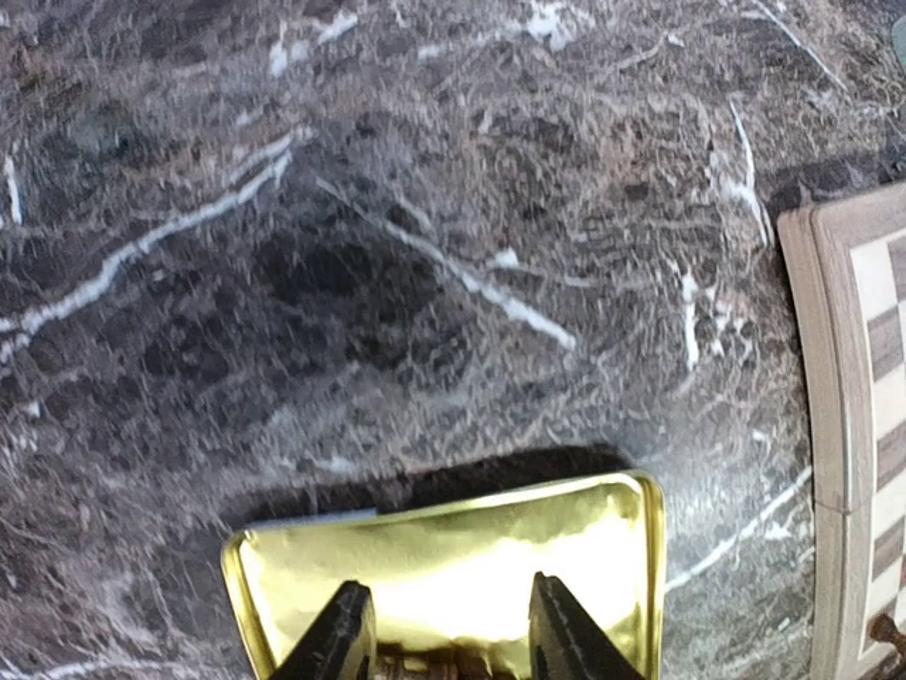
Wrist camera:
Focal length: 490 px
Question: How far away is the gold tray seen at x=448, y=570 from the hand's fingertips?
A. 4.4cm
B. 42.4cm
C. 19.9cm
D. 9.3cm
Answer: D

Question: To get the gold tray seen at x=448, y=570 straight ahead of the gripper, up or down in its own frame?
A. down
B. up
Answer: A

